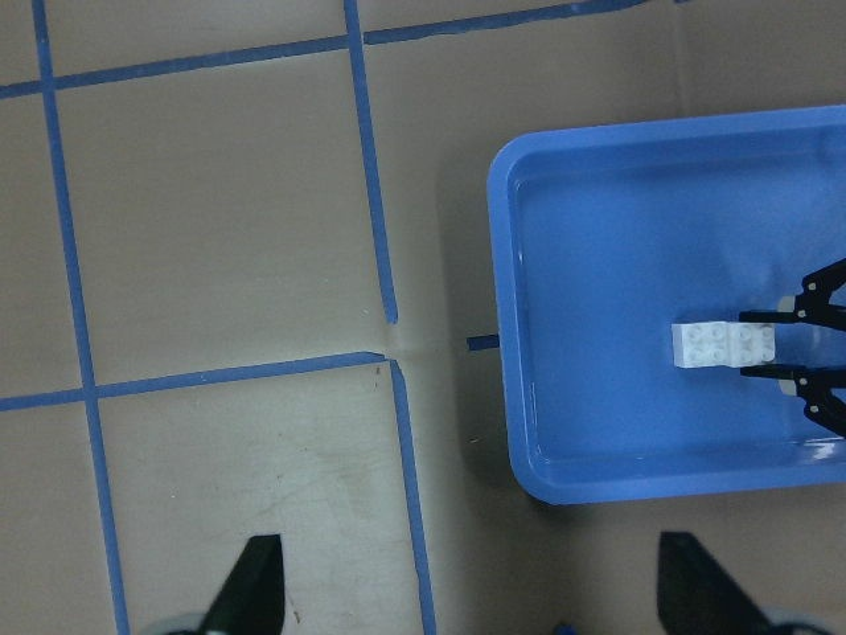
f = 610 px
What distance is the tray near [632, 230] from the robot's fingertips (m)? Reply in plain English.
Measured at the fingertips, my distance to the tray near [632, 230] is 0.355 m.
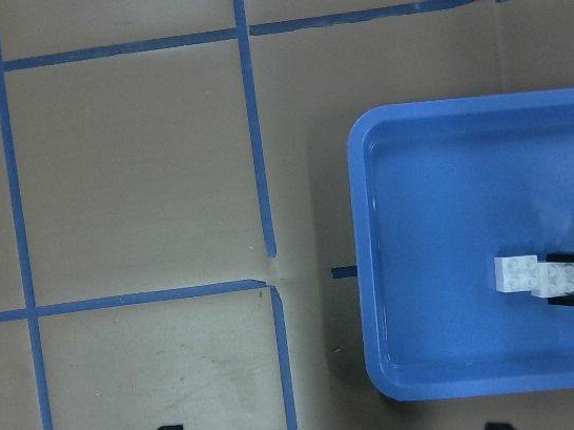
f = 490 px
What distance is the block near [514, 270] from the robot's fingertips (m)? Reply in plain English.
Measured at the fingertips, my distance to the block near [514, 270] is 0.339 m.
